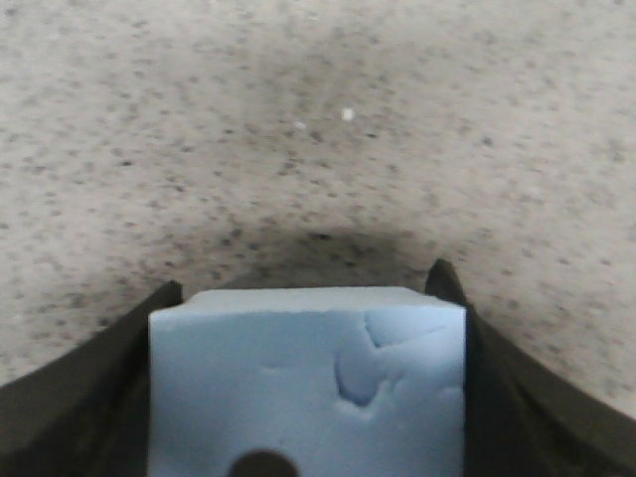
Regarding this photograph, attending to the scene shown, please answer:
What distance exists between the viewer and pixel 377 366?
92 mm

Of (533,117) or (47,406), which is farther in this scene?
(533,117)

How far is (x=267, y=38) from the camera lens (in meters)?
0.158

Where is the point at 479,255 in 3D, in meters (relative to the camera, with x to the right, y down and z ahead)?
(0.052, 0.013, 0.159)

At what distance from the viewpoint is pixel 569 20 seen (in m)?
0.165

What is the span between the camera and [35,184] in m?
0.150

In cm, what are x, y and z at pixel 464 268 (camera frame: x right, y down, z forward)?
(4.7, 1.7, 15.8)

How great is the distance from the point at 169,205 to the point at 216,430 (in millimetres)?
81

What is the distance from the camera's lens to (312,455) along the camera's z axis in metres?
0.090

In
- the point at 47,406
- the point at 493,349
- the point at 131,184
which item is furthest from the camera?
the point at 131,184

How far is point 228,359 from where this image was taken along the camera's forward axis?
0.294ft

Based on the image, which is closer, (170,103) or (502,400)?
(502,400)

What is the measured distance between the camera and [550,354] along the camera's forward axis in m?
0.159

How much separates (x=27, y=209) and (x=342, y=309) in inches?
4.38

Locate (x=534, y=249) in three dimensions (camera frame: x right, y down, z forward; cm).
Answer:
(7.0, 1.1, 16.0)

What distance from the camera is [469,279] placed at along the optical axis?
15.8cm

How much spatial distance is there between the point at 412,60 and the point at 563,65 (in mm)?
51

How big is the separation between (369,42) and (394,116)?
2.6 centimetres

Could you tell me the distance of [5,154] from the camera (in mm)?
150

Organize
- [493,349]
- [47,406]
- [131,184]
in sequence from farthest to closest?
[131,184]
[493,349]
[47,406]
